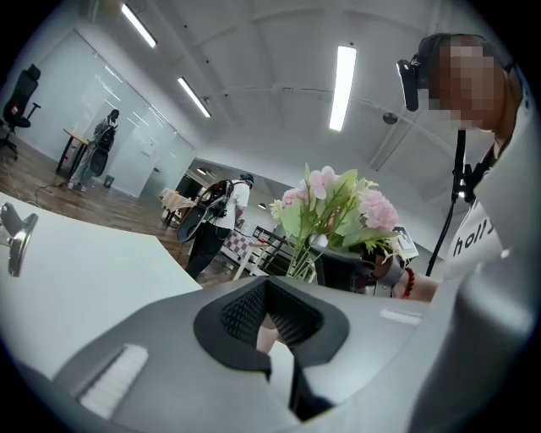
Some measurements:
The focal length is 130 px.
Query: How much is the distance from the surface at (183, 271) to the person seen at (212, 224)? Report lengths in feet. No need to be exact. Just the number.
Result: 3
Query: Of the person seen at (212, 224) and the surface at (317, 128), which lies nearer to the camera?
Result: person seen at (212, 224)
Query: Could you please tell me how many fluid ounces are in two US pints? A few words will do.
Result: 32 US fluid ounces
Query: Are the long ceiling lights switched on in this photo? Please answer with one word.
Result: Yes
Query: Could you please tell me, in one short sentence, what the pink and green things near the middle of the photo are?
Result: They are a bunch of pink flowers with green leaves.
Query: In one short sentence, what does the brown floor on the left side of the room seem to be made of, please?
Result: The floor seems to be made of wood or a wood-look material.
